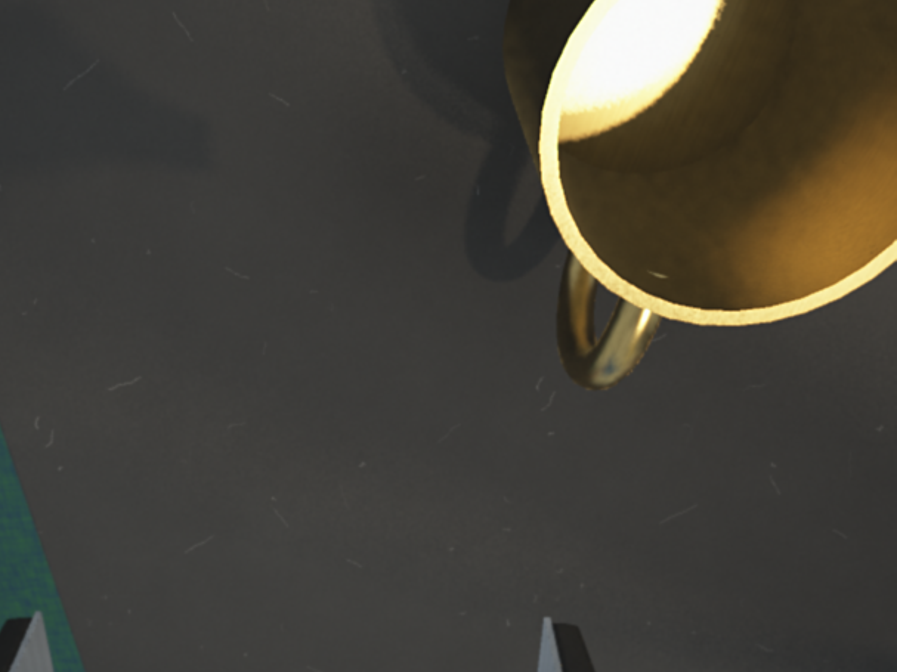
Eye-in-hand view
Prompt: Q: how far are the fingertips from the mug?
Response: ~0.194 metres.

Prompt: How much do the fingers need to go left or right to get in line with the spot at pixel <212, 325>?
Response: Left: 0.041 metres.

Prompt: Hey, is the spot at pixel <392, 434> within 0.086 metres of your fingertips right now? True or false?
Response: False.

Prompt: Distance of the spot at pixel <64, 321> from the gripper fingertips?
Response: ~0.201 metres.

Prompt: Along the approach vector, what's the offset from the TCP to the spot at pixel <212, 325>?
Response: ~0.174 metres.

